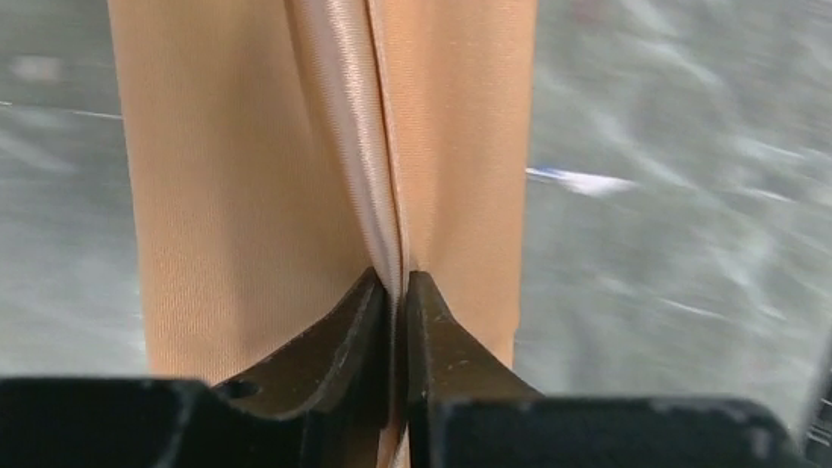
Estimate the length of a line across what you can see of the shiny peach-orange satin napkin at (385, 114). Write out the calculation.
True span ~ 9.6 cm
Edges: (123, 114), (528, 114)
Apparent span = 528 - 123 = 405 px
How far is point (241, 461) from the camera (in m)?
0.047
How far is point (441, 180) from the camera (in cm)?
14.4
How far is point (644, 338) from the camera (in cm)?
19.1
